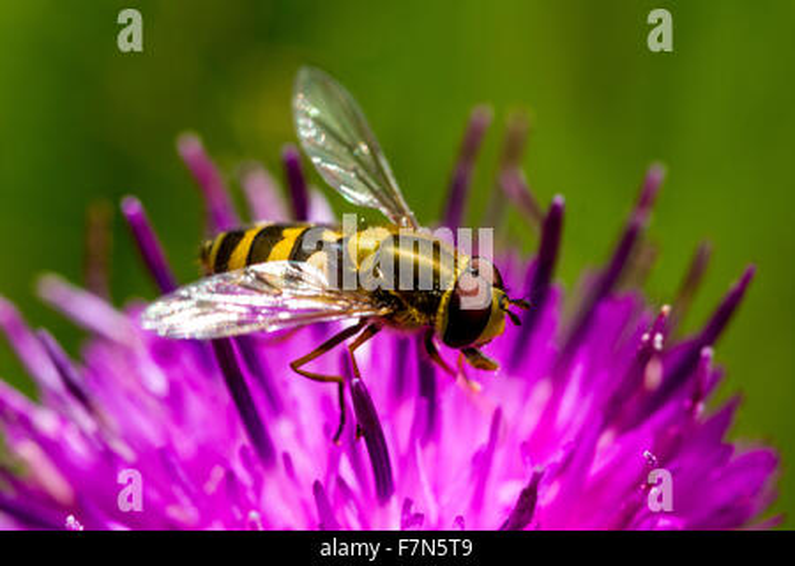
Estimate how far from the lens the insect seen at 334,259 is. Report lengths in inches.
It's about 2 inches away.
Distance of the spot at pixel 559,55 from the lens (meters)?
It's 0.08 meters away.
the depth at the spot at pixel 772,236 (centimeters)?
8 centimeters from the camera.
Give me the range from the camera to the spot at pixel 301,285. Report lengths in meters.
The camera is 0.06 meters from the spot at pixel 301,285.
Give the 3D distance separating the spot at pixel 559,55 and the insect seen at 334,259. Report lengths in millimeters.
About 24 millimeters, straight-line.
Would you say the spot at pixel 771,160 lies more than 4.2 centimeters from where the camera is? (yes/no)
yes
